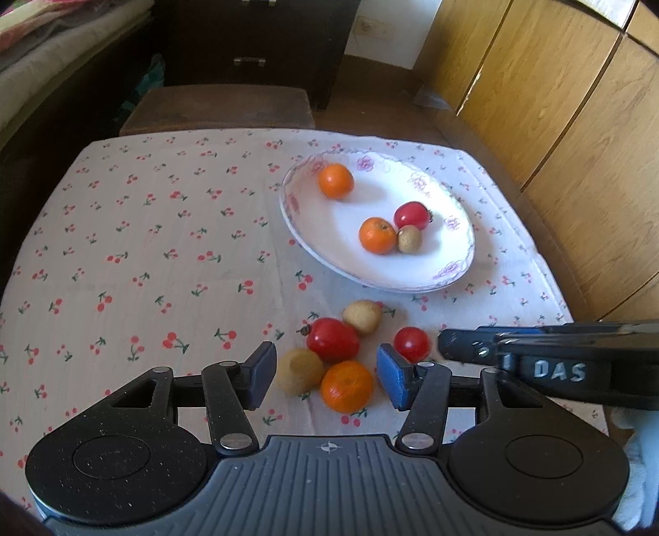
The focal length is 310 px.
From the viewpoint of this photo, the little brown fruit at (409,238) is 260 millimeters away.
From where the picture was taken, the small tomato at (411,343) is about 210 millimeters away.
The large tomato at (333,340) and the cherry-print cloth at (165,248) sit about 157 millimeters from each other.
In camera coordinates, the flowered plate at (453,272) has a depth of 245 millimeters.
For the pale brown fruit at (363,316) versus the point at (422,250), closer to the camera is the pale brown fruit at (363,316).
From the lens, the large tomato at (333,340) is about 199 millimeters away.
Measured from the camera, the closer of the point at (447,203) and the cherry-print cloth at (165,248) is the cherry-print cloth at (165,248).
